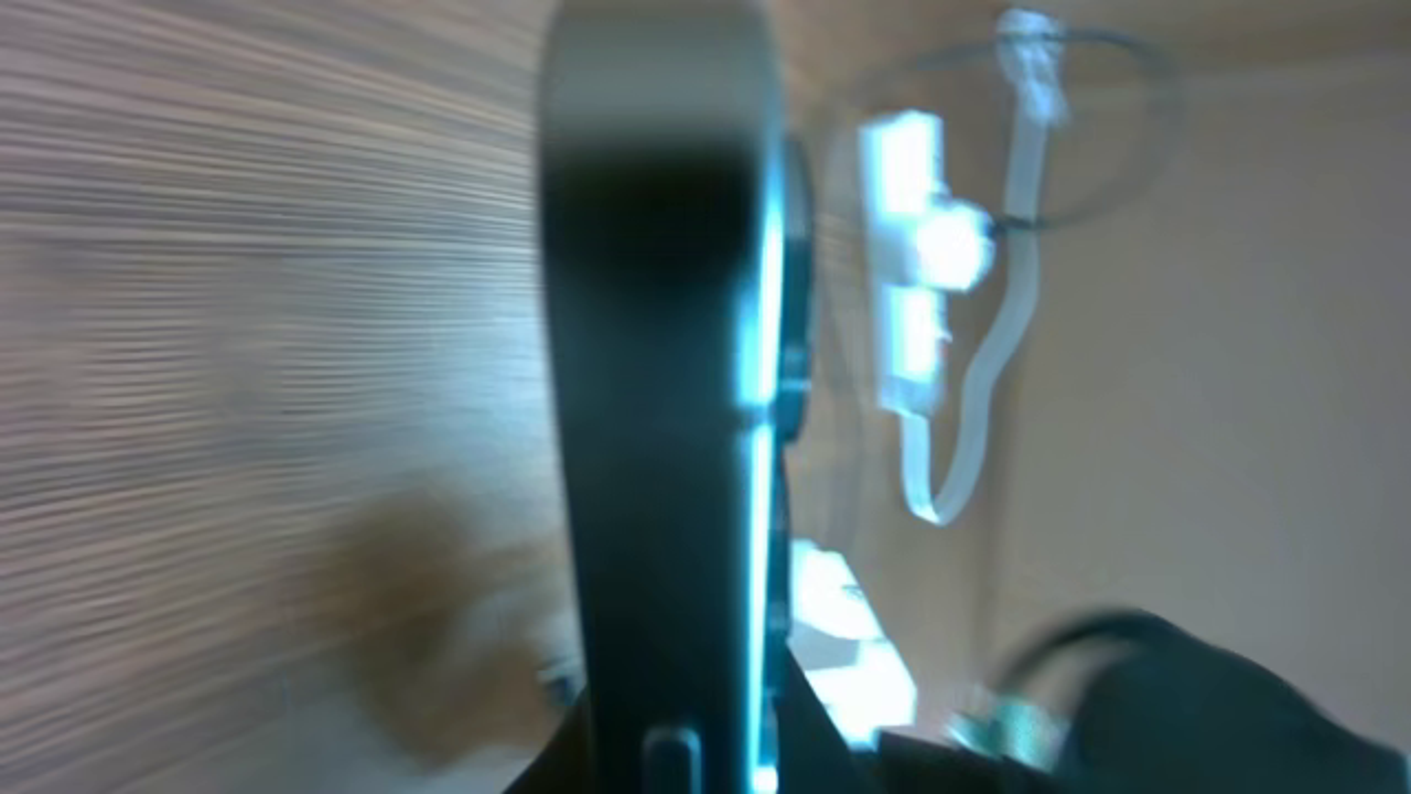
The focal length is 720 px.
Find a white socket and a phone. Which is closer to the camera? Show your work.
White socket: pixel (924, 243), depth ≈ 44.8 cm
Phone: pixel (658, 378), depth ≈ 4.8 cm
Depths: 4.8 < 44.8
Answer: phone
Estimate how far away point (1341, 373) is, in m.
0.725
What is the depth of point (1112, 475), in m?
0.835
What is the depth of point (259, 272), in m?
0.166
